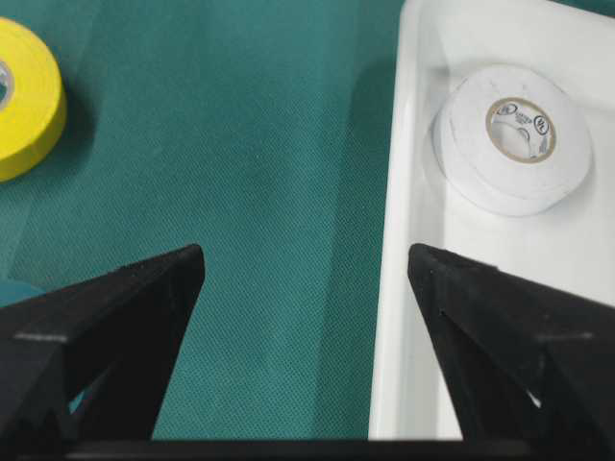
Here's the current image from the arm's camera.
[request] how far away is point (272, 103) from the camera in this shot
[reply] 12.0 in.
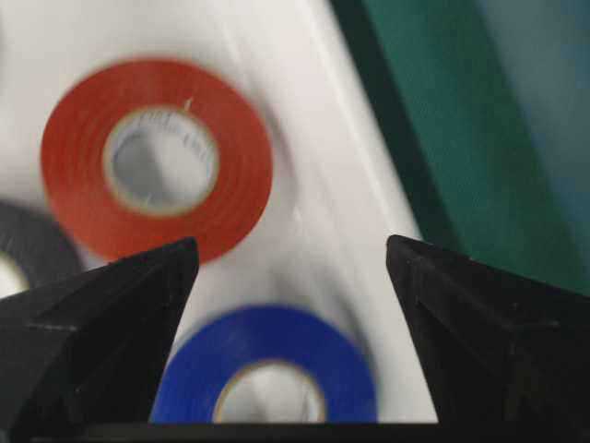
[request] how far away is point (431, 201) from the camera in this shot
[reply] 9.2 in.
